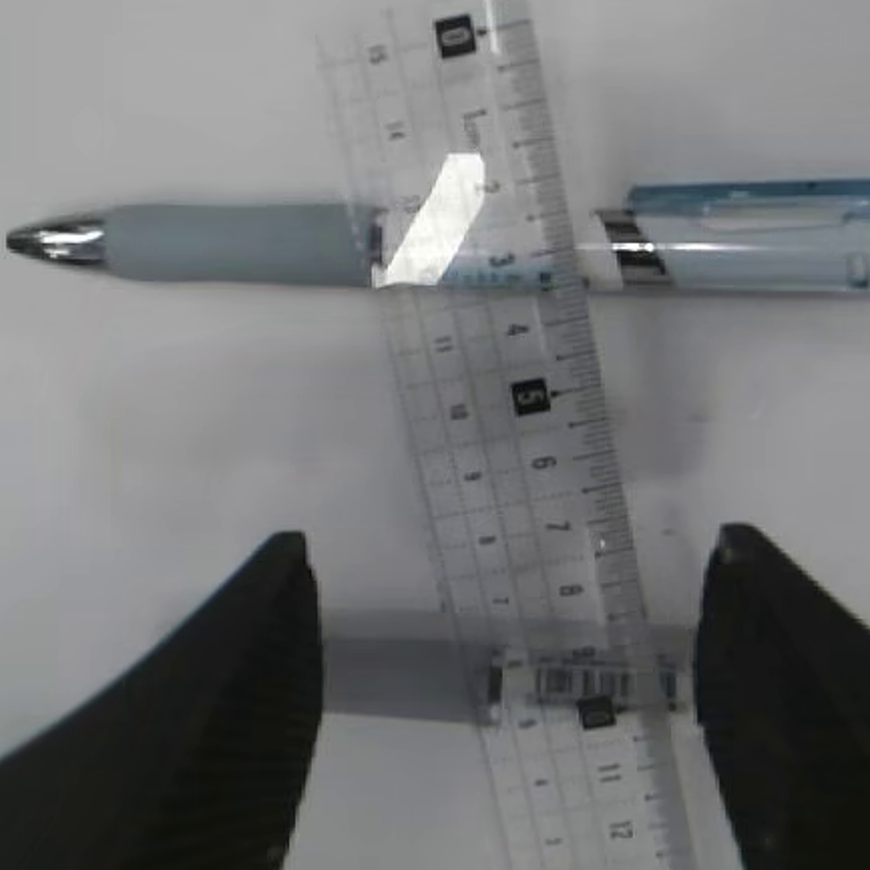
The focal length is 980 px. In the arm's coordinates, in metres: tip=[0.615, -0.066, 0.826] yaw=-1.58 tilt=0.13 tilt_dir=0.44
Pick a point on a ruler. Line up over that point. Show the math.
Ruler: at (519, 426)
Spot straight below the gripper: (510, 461)
Offset right in the image: about 0.001 m
Offset up in the image: about 0.005 m
Image right, in the arm's axes = (cos(yaw), sin(yaw)) = (cos(-1.58), sin(-1.58)) = (-0.009, -1.000)
Image up, in the arm's axes = (-sin(yaw), cos(yaw)) = (1.000, -0.009)
Move = offset right * image right + offset up * image up = 0.001 * (-0.009, -1.000) + 0.005 * (1.000, -0.009) = (0.005, -0.001) m
Target = tip + move = (0.615, -0.066) + (0.005, -0.001) = (0.620, -0.067) m
Length of the move = sqrt(0.005^2 + (-0.001)^2) = 0.005 m
Lined up before moving (within 0.02 m)? 0.005 < 0.02, so yes
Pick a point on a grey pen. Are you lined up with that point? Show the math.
Grey pen: at (447, 680)
Spot straight below the gripper: (510, 461)
Offset right in the image: about -0.010 m
Offset up in the image: about -0.034 m
Image right, in the arm's axes = (cos(yaw), sin(yaw)) = (cos(-1.58), sin(-1.58)) = (-0.009, -1.000)
Image up, in the arm's axes = (-sin(yaw), cos(yaw)) = (1.000, -0.009)
Move = offset right * image right + offset up * image up = -0.010 * (-0.009, -1.000) + (-0.034) * (1.000, -0.009) = (-0.034, 0.010) m
Target = tip + move = (0.615, -0.066) + (-0.034, 0.010) = (0.581, -0.056) m
Length of the move = sqrt((-0.034)^2 + 0.010^2) = 0.035 m
Lined up (within 0.02 m)? 0.035 >= 0.02, so no
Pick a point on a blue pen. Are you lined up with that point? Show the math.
Blue pen: at (298, 246)
Spot straight below the gripper: (510, 461)
Offset right in the image: about -0.030 m
Offset up in the image: about 0.032 m
Image right, in the arm's axes = (cos(yaw), sin(yaw)) = (cos(-1.58), sin(-1.58)) = (-0.009, -1.000)
Image up, in the arm's axes = (-sin(yaw), cos(yaw)) = (1.000, -0.009)
Move = offset right * image right + offset up * image up = -0.030 * (-0.009, -1.000) + 0.032 * (1.000, -0.009) = (0.032, 0.030) m
Target = tip + move = (0.615, -0.066) + (0.032, 0.030) = (0.647, -0.036) m
Length of the move = sqrt(0.032^2 + 0.030^2) = 0.044 m
Lined up (within 0.02 m)? 0.044 >= 0.02, so no
